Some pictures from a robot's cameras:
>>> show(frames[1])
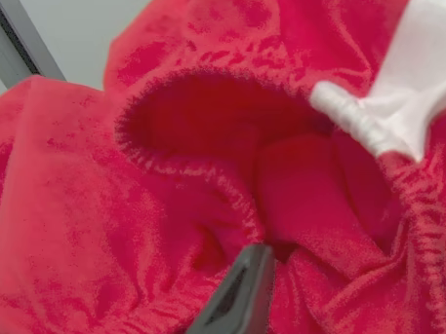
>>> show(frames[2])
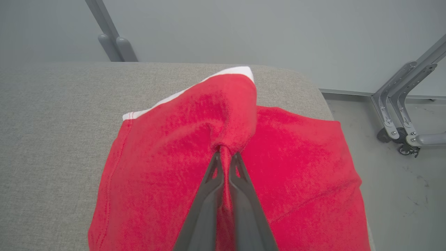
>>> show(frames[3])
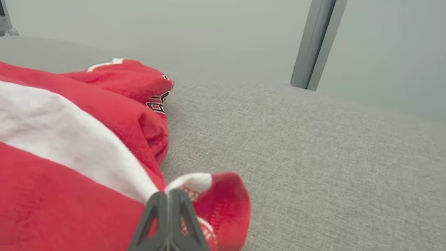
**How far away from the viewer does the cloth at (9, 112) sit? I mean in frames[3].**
13.9 cm

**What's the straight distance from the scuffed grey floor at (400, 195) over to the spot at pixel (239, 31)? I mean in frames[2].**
78.8 cm

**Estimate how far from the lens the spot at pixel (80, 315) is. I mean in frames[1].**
12.8 cm

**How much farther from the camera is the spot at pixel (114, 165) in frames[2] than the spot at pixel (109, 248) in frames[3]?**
7.5 cm

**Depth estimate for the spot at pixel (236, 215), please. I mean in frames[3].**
13.2 cm

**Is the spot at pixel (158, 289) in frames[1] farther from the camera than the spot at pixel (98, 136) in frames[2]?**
no

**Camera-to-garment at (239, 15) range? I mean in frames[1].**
12.7 cm

